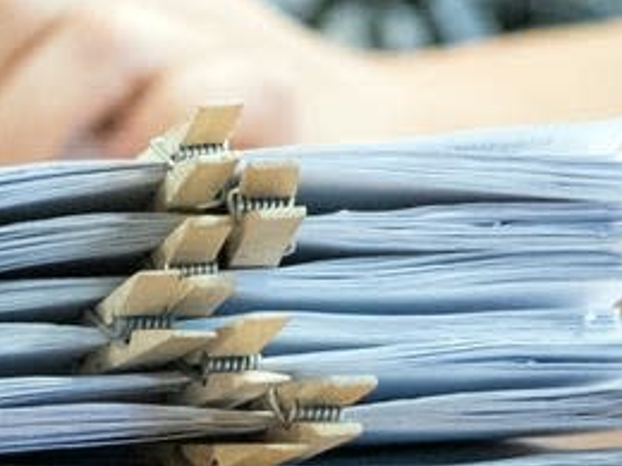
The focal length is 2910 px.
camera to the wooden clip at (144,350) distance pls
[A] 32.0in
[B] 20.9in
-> B
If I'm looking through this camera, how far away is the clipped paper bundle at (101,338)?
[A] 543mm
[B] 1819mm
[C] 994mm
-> A
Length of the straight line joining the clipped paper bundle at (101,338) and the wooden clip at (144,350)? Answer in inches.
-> 0.6in.
